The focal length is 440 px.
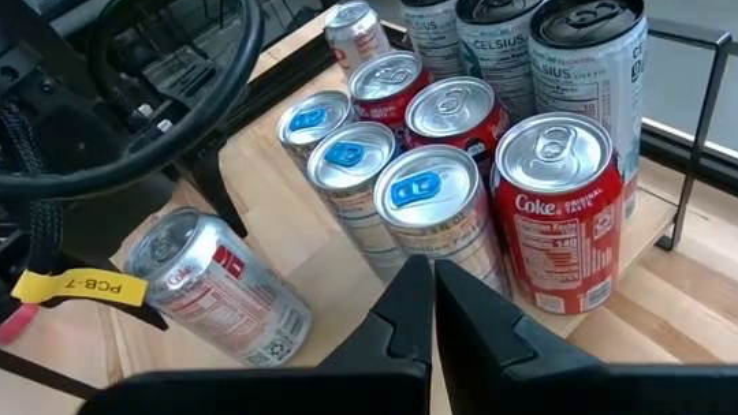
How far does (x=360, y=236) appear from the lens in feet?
0.857

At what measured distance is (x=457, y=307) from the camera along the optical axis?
78mm

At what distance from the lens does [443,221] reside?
0.197 metres

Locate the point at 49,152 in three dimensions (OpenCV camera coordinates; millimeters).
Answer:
(-144, -25, 209)

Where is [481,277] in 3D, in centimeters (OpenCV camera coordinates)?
(6.1, 3.8, 23.5)

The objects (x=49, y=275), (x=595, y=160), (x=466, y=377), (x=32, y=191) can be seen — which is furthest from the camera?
(x=49, y=275)

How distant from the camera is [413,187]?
0.213m

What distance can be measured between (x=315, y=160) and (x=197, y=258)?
3.50 inches

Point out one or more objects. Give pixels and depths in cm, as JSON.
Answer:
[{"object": "red Coke Original can", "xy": [559, 212], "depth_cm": 20.0}]

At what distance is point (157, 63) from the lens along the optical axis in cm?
339.6

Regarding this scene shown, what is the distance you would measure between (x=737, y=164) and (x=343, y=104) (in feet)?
1.027

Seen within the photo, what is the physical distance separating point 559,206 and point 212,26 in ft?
12.286

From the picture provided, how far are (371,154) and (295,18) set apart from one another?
10.160ft

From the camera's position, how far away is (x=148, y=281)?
0.859 feet

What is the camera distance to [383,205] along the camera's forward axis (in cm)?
21.5

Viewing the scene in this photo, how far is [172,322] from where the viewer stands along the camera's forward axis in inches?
18.46

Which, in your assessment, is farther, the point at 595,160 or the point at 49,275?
the point at 49,275

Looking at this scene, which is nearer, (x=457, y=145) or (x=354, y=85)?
(x=457, y=145)
